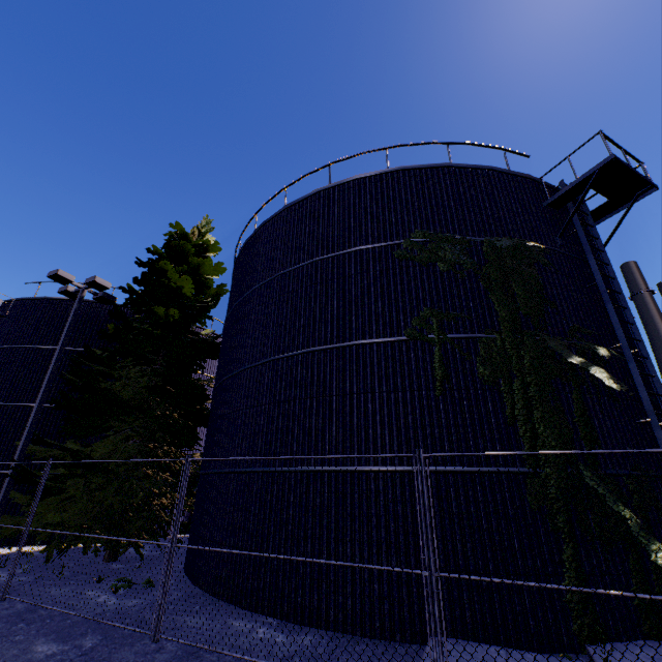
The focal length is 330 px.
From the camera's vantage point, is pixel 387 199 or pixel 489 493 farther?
pixel 387 199

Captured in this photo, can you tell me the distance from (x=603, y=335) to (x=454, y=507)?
257 inches

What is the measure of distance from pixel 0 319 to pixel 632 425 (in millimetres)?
28678

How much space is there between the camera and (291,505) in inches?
310

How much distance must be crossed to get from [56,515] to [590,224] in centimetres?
1971

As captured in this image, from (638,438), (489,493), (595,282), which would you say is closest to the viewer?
(489,493)

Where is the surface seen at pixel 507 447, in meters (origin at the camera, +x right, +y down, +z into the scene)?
(3.83, 2.53, 7.20)

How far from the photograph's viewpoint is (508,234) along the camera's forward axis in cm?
980

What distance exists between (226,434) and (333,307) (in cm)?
532

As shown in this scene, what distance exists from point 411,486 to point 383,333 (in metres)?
3.67

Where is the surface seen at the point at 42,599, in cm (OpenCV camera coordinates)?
(-698, 650, 802)

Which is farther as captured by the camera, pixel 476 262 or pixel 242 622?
pixel 476 262

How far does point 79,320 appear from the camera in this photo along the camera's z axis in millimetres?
18828

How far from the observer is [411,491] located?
23.1ft

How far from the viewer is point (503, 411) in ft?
24.7

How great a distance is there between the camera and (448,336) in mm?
8320

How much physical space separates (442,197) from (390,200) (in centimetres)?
159

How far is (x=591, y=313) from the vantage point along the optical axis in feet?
30.7

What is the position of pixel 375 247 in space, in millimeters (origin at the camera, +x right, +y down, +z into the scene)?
(1351, -2500, 9938)

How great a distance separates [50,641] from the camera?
596 centimetres

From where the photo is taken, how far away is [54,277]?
13.0 meters

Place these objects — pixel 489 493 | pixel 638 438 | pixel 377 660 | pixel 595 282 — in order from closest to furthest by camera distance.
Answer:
pixel 377 660 < pixel 489 493 < pixel 638 438 < pixel 595 282

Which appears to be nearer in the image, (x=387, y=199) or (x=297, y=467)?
(x=297, y=467)
